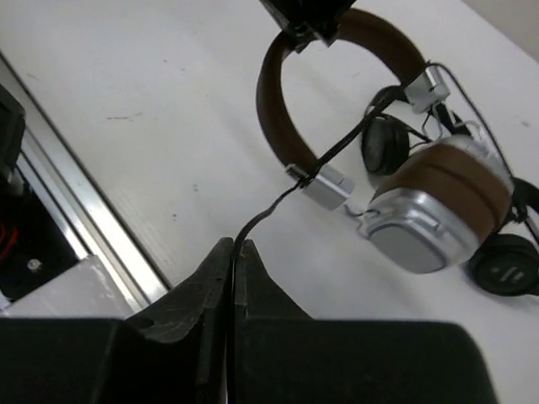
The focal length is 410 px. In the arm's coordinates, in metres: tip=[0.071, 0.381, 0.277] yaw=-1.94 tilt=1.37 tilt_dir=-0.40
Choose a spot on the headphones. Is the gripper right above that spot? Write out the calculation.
Headphones: pixel (435, 215)
Where the gripper would land: (206, 351)
Error right in the picture ~ 0.128 m
Error up in the picture ~ 0.055 m
Picture right, in the arm's axes = (cos(yaw), sin(yaw)) = (cos(-1.94), sin(-1.94)) = (-0.361, -0.933)
Picture up, in the arm's axes = (-sin(yaw), cos(yaw)) = (0.933, -0.361)
Move = error right * picture right + error up * picture up = 0.128 * (-0.361, -0.933) + 0.055 * (0.933, -0.361) = (0.005, -0.139) m
Goal = tip + move = (0.071, 0.381) + (0.005, -0.139) = (0.076, 0.242) m
Length of the move = sqrt(0.005**2 + (-0.139)**2) = 0.139 m
Lined up (within 0.02 m)? 0.139 >= 0.02, so no
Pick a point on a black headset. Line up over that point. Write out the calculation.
Black headset: pixel (507, 267)
Where the gripper would land: (206, 351)
Error right in the picture ~ 0.309 m
Error up in the picture ~ 0.086 m
Picture right, in the arm's axes = (cos(yaw), sin(yaw)) = (cos(-1.94), sin(-1.94)) = (-0.361, -0.933)
Picture up, in the arm's axes = (-sin(yaw), cos(yaw)) = (0.933, -0.361)
Move = error right * picture right + error up * picture up = 0.309 * (-0.361, -0.933) + 0.086 * (0.933, -0.361) = (-0.031, -0.319) m
Goal = tip + move = (0.071, 0.381) + (-0.031, -0.319) = (0.040, 0.062) m
Length of the move = sqrt((-0.031)**2 + (-0.319)**2) = 0.321 m
Lined up before the move (within 0.02 m)? 0.321 >= 0.02, so no
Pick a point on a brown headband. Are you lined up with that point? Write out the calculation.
Brown headband: pixel (363, 29)
Where the gripper would land: (206, 351)
Error right in the picture ~ 0.099 m
Error up in the picture ~ 0.205 m
Picture right, in the arm's axes = (cos(yaw), sin(yaw)) = (cos(-1.94), sin(-1.94)) = (-0.361, -0.933)
Picture up, in the arm's axes = (-sin(yaw), cos(yaw)) = (0.933, -0.361)
Move = error right * picture right + error up * picture up = 0.099 * (-0.361, -0.933) + 0.205 * (0.933, -0.361) = (0.156, -0.166) m
Goal = tip + move = (0.071, 0.381) + (0.156, -0.166) = (0.227, 0.215) m
Length of the move = sqrt(0.156**2 + (-0.166)**2) = 0.228 m
Lined up (within 0.02 m)? 0.228 >= 0.02, so no
